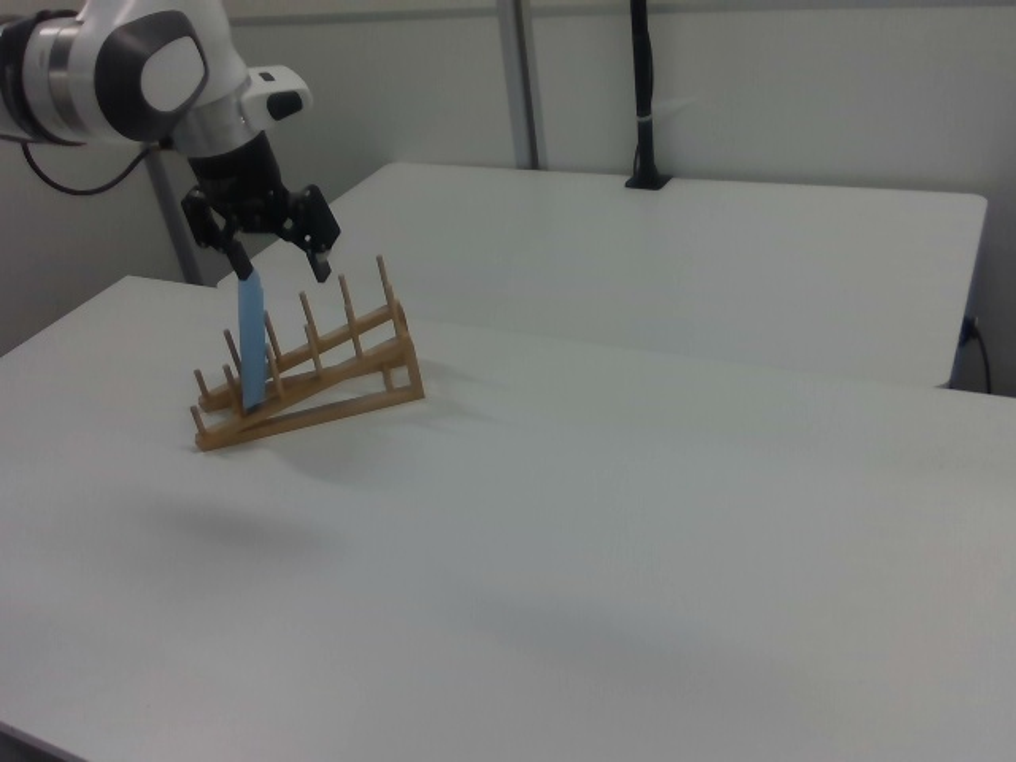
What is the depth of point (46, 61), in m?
0.73
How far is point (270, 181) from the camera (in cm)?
90.7
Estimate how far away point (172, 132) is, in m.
0.85
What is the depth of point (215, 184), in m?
0.89
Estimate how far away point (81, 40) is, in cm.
72.1
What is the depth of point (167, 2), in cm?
76.0
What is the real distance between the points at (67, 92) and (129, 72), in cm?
5.1
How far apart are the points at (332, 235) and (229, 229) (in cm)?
10.3
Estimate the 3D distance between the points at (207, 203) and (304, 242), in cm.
10.5
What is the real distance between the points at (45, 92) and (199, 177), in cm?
17.3
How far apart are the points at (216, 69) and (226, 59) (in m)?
0.01
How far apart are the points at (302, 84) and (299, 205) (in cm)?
11.0
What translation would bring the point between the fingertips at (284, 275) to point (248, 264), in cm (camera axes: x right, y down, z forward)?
-4.1, -1.3, 1.2
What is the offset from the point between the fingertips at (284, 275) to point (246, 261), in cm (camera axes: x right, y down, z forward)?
-4.2, -1.6, 0.9
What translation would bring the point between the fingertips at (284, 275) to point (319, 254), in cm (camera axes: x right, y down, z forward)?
4.5, -1.6, -4.5
